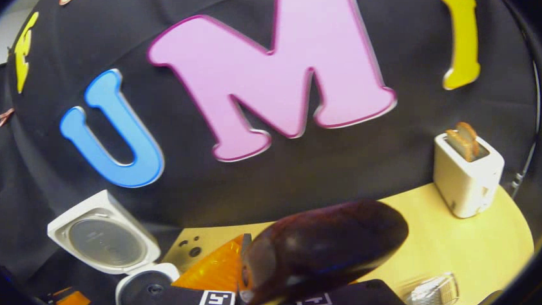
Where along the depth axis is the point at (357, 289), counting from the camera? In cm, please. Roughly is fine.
7 cm.
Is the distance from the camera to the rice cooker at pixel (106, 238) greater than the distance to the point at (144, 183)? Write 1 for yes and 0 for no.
0
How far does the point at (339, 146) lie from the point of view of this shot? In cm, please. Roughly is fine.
40 cm.
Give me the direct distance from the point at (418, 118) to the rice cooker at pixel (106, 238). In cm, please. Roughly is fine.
74 cm.
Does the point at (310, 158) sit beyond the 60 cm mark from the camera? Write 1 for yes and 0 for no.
0
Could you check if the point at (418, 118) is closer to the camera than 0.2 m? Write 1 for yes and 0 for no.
0
